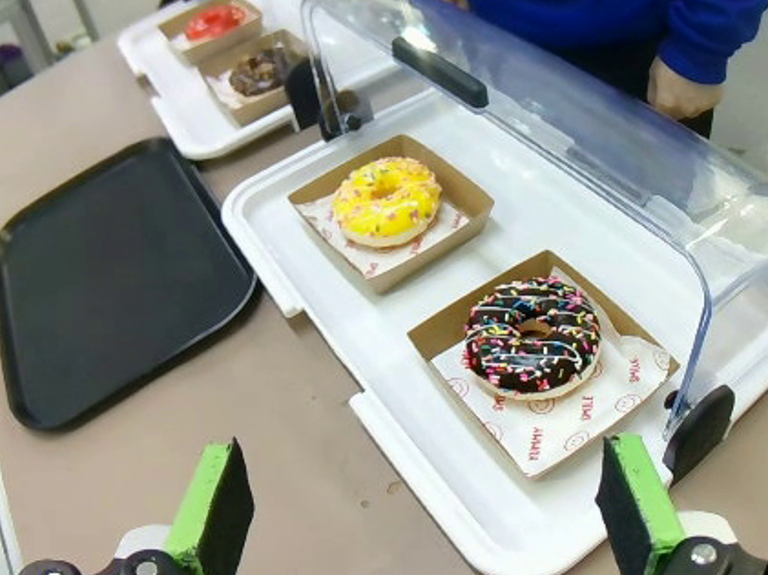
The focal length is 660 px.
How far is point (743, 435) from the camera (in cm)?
40.9
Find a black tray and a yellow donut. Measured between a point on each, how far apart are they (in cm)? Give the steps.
Black tray: pixel (119, 272), depth ≈ 58.2 cm
Yellow donut: pixel (385, 203), depth ≈ 55.2 cm
Difference in the image plane ≈ 27.7 cm
Depth difference = 58.2 - 55.2 = 3.0 cm
Straight-line distance = √(difference in the image plane² + depth difference²) = √(27.7² + 3.0²) = 27.9 cm
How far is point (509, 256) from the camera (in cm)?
54.2
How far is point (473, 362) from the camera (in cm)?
43.7
